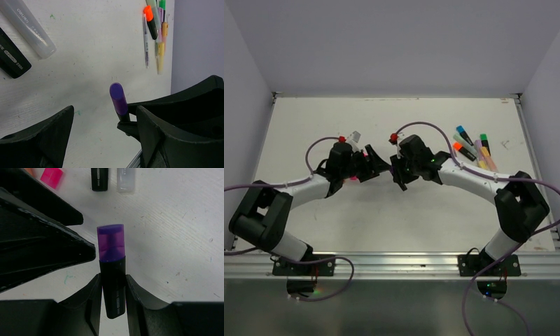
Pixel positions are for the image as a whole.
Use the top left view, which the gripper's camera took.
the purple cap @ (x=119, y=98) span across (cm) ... 1.5
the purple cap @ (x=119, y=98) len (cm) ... 4.3
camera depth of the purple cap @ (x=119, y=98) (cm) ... 14.9
